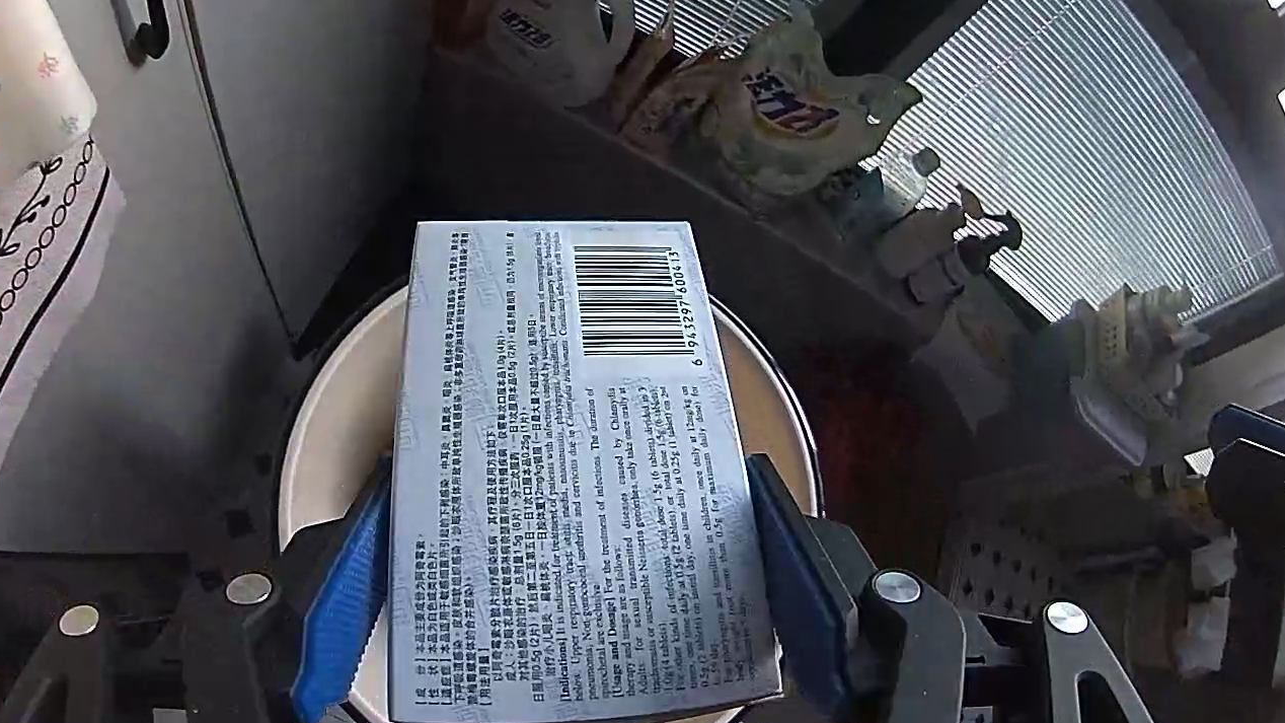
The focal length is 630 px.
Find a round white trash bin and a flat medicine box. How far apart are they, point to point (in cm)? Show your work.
Round white trash bin: at (774, 401), depth: about 28.5 cm
Flat medicine box: at (577, 472), depth: about 10.3 cm
Difference across the image: about 9.8 cm
Depth difference = 28.5 - 10.3 = 18.2 cm
Total distance = sqrt(difference across the image^2 + depth difference^2) = sqrt(9.8^2 + 18.2^2) = 20.7 cm
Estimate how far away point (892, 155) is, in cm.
67.1
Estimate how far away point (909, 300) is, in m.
0.782
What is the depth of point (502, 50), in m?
0.684
